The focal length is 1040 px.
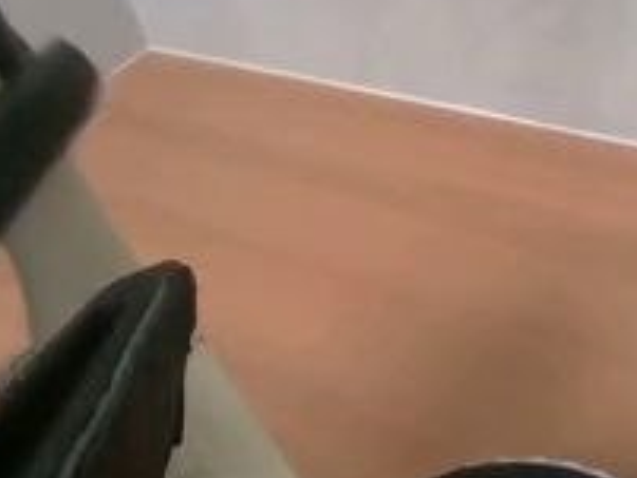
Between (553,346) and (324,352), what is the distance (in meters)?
0.175

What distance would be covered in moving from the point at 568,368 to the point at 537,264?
0.121 meters

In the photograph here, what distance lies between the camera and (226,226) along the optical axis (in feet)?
3.171

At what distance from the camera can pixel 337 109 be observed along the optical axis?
3.498 feet

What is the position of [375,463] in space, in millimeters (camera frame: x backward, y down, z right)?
(-675, 147, 38)

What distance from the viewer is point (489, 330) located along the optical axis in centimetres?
74.3

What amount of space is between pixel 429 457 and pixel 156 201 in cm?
47.1

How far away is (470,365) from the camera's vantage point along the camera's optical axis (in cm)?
71.9

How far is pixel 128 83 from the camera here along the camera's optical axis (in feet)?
4.030

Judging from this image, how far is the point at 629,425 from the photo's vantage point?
2.063 feet

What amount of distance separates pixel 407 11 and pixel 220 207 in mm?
247

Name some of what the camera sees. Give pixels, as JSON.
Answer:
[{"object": "knife", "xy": [185, 476]}]

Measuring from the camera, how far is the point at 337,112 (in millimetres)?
1061

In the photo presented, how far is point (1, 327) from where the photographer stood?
2.978 ft

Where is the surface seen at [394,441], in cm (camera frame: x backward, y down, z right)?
(-68.5, 13.4, 5.1)
